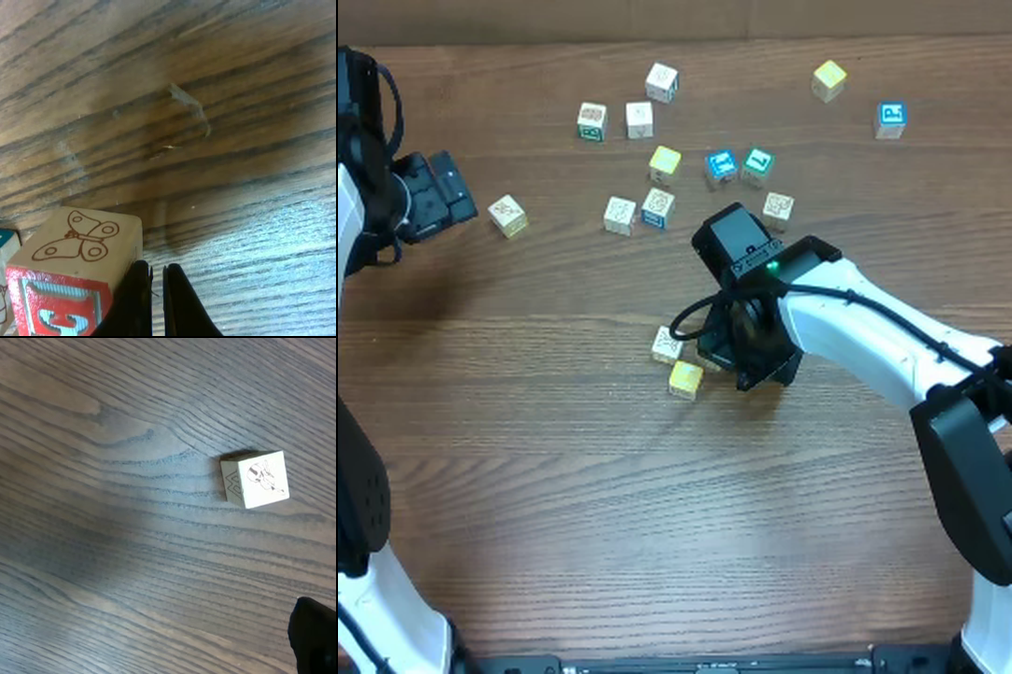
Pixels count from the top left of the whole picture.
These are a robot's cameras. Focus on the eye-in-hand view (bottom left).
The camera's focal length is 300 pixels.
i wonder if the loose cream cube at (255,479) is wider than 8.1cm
No

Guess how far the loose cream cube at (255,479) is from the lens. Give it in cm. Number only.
18.8

